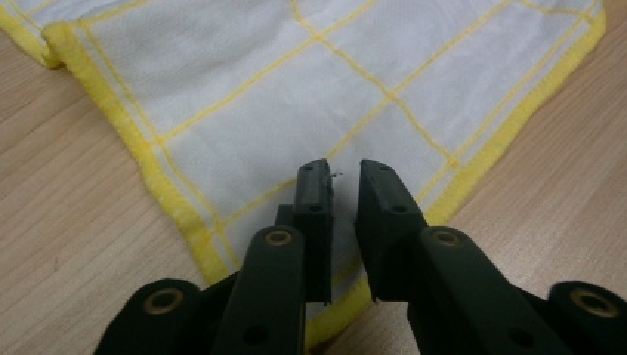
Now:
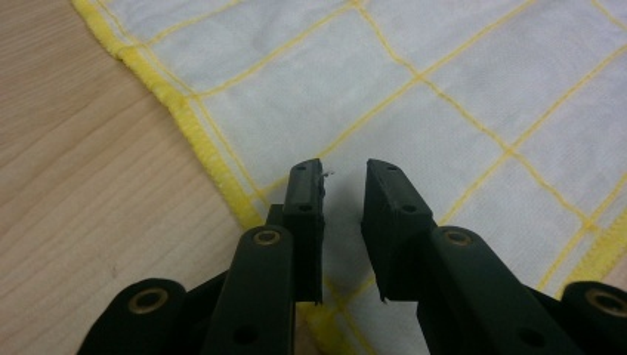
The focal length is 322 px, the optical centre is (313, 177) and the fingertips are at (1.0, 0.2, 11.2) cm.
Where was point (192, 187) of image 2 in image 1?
[137, 178]
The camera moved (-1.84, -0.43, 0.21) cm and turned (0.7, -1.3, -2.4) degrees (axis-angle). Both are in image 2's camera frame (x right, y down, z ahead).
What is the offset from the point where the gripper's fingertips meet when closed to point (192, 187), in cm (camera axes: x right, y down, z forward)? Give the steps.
Same point in image 1: (137, 178)
Lens distortion: small
Corrected for the turn = (137, 178) rotated by (-0.7, 1.3, 2.4) degrees = (146, 175)
Parallax in x = 146 - 192 = -46 px
Pixels from centre = 146 - 313 = -167 px
Depth = (focal length × move right - pixels from centre × move ahead) / parallax = (322 × (-1.84) - (-167) × 0.21) / (-46) = (-592.48 - (-35.07)) / (-46) = -557.41 / (-46) = 12.1 cm
Right of the camera = (x - centre x) × depth / focal length = (192 - 313) × 12.1 / 322 = -4.5 cm
Down from the camera = (y - centre y) × depth / focal length = (187 - 177) × 12.1 / 322 = 0.4 cm
Offset = (right, down, depth) - fingertips = (-4.5, 0.4, 12.1) - (1.0, 0.2, 11.2) = (-5.5, 0.2, 0.9) cm
Is that point where the fingertips would close? no
